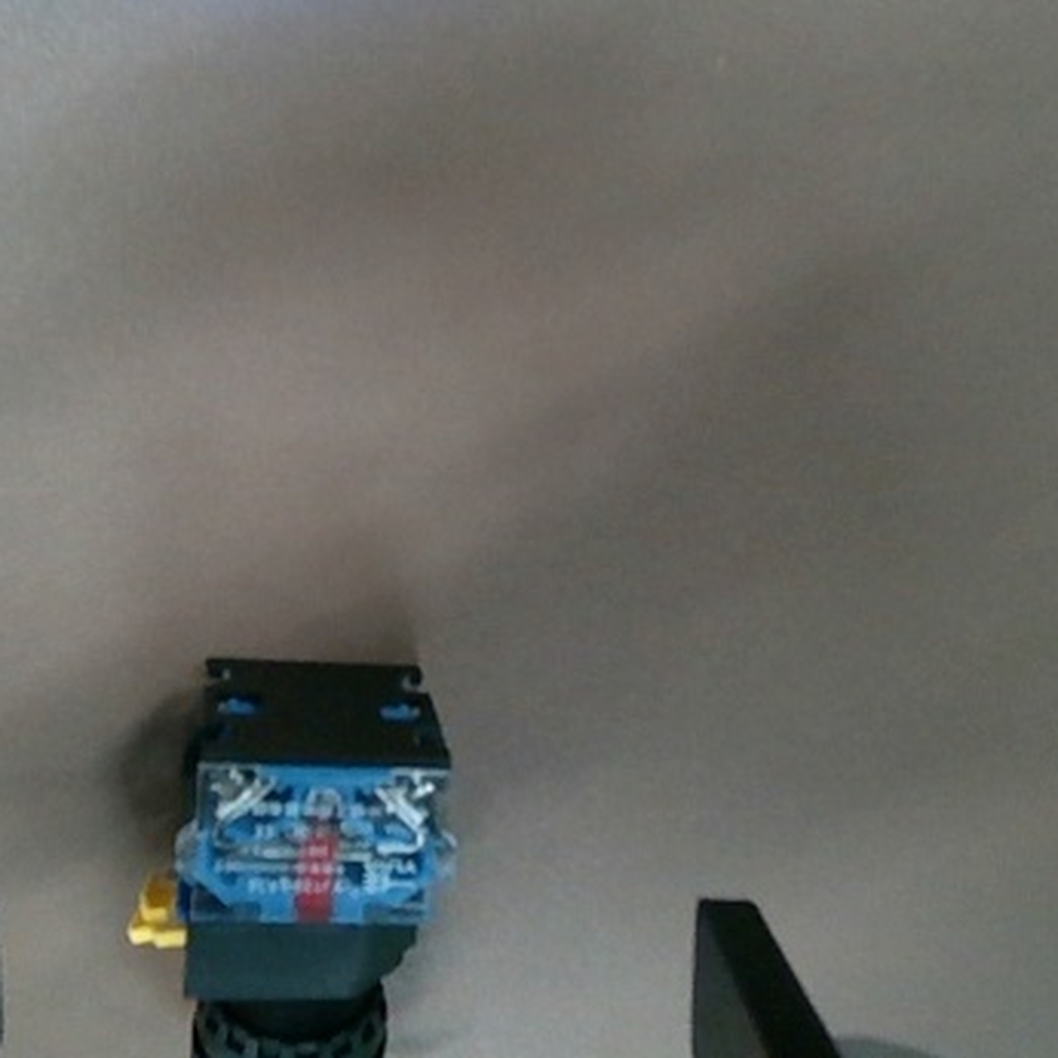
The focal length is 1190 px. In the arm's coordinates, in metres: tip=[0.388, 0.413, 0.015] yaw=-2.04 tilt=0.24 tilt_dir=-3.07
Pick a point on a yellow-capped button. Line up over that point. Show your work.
Yellow-capped button: at (314, 906)
Spot straight below the gripper: (356, 927)
Offset right in the image ≈ -0.006 m
Offset up in the image ≈ 0.012 m
Image right, in the arm's axes = (cos(yaw), sin(yaw)) = (cos(-2.04), sin(-2.04)) = (-0.452, -0.892)
Image up, in the arm's axes = (-sin(yaw), cos(yaw)) = (0.892, -0.452)
Move = offset right * image right + offset up * image up = -0.006 * (-0.452, -0.892) + 0.012 * (0.892, -0.452) = (0.013, 0.000) m
Goal = tip + move = (0.388, 0.413) + (0.013, 0.000) = (0.401, 0.413) m
Length of the move = sqrt(0.013^2 + 0.000^2) = 0.013 m
Lined up before moving (within 0.02 m)? 0.013 < 0.02, so yes
